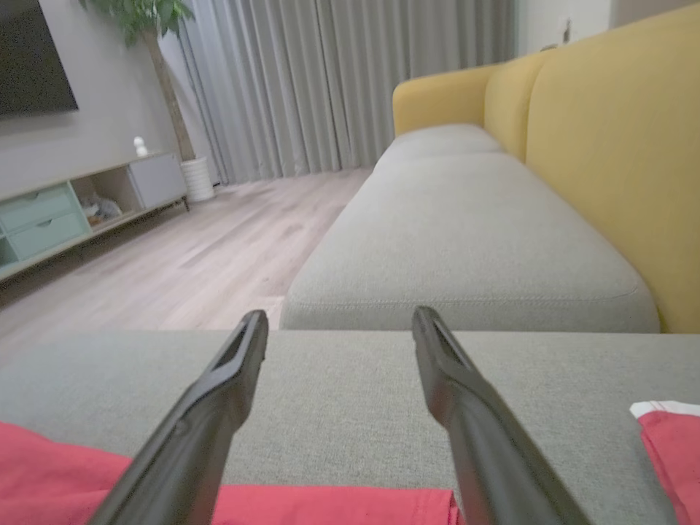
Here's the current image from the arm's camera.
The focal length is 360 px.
distance the spot at pixel [390, 308] to the spot at pixel [562, 449] (inches) = 13
depth at the spot at pixel [173, 469] (inches) = 2
the spot at pixel [390, 308] distance to camera (inches) = 21
